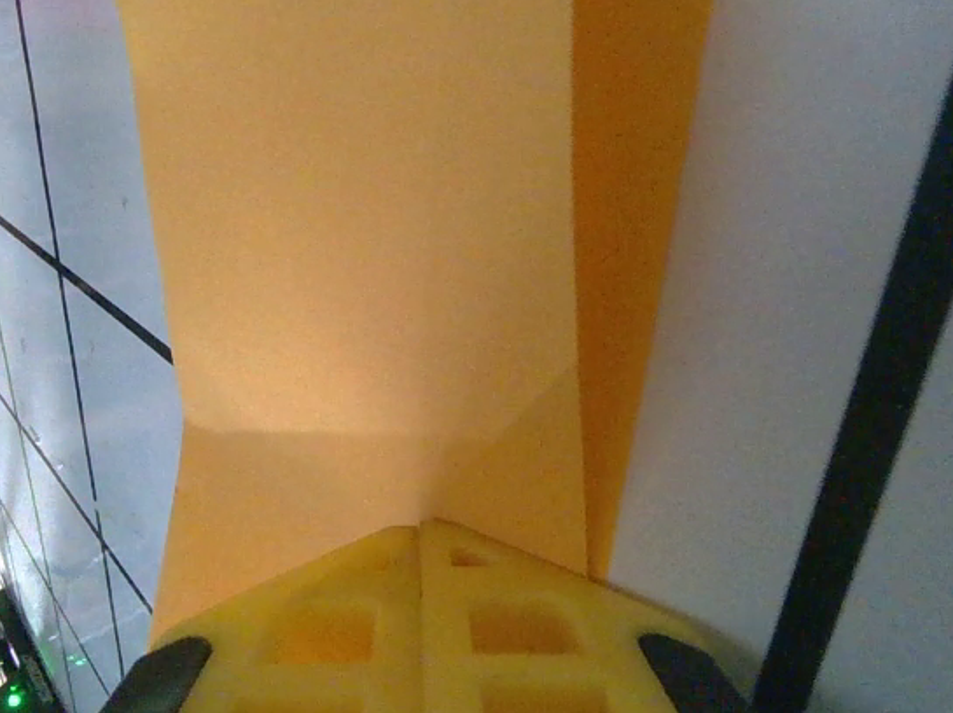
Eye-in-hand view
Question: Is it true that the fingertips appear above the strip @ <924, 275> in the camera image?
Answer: No.

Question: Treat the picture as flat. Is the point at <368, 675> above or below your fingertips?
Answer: In the picture, the point at <368, 675> is below the fingertips.

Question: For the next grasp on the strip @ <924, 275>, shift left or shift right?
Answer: From what I can see, right.

